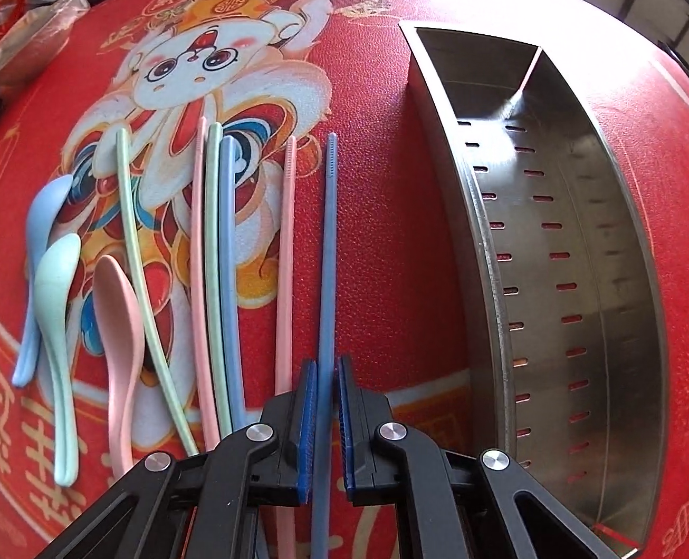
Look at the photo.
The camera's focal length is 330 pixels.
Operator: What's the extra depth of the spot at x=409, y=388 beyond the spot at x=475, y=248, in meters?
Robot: 0.026 meters
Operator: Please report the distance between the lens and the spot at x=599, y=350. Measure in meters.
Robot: 0.124 meters
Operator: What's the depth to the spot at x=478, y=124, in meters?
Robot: 0.159 meters
